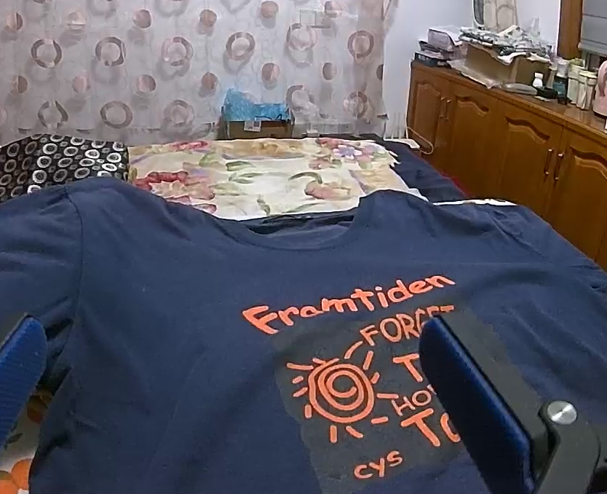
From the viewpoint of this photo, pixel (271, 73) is 2.15 meters away.
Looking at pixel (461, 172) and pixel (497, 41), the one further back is pixel (461, 172).
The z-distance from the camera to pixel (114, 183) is 0.38 meters.
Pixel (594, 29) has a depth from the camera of 1.57 meters.
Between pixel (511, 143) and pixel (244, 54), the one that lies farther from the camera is pixel (244, 54).
